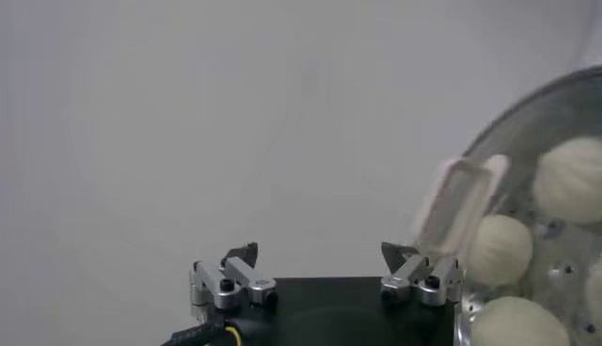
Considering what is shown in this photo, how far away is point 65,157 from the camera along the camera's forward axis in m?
0.550

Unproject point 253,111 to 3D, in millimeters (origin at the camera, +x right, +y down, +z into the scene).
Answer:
(-94, -120, 574)

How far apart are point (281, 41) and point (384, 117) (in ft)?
0.801

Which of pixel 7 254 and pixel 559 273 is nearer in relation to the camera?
pixel 559 273

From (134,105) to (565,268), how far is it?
0.651 metres

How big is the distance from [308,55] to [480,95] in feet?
1.163

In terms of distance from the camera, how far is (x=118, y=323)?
530 millimetres

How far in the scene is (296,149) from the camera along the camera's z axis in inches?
22.45

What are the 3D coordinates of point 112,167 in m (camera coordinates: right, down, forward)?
(-0.346, -0.015, 0.553)

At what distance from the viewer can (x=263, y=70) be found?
0.585 metres

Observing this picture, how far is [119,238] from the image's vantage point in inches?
21.38

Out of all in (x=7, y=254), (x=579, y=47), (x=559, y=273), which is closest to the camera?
(x=559, y=273)

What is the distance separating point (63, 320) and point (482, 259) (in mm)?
653

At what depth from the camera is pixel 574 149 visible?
10.10 inches

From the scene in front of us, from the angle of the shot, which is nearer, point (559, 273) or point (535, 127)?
point (559, 273)

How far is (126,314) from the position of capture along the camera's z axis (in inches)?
20.94

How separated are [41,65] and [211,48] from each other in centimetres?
31.1

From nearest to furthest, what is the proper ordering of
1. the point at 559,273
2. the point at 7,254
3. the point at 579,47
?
the point at 559,273 → the point at 7,254 → the point at 579,47

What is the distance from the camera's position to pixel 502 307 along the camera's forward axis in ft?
0.806

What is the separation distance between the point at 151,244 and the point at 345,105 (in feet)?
1.424

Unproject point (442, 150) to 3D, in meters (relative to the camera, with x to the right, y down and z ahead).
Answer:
(0.267, -0.048, 0.593)

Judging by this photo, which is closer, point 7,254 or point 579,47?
point 7,254

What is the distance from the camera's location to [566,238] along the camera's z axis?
0.898ft
